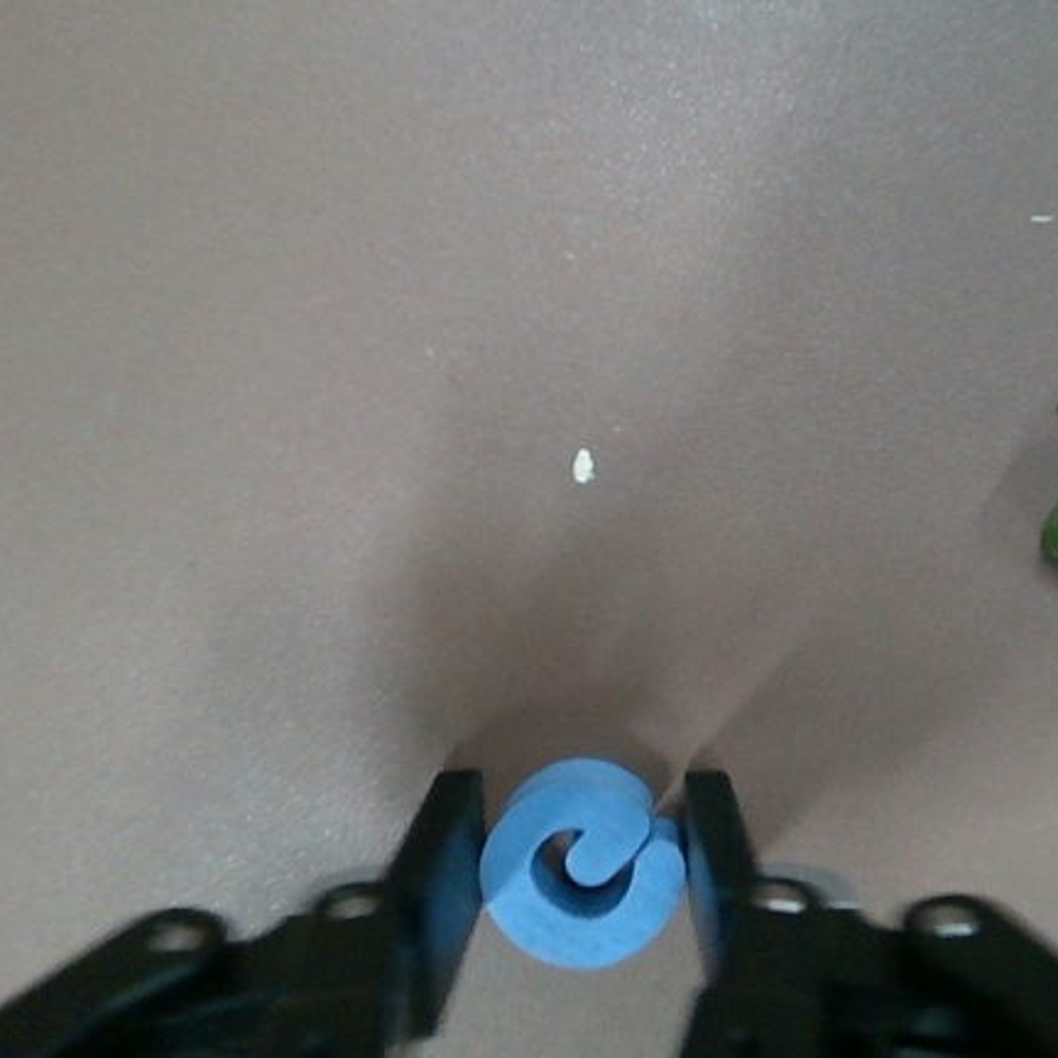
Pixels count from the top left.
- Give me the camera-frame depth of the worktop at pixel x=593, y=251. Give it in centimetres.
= 14.8
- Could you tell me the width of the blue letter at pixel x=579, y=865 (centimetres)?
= 3.1
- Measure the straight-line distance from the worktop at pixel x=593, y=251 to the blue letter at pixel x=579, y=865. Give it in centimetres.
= 9.7
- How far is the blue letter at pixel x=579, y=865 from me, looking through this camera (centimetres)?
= 15.0
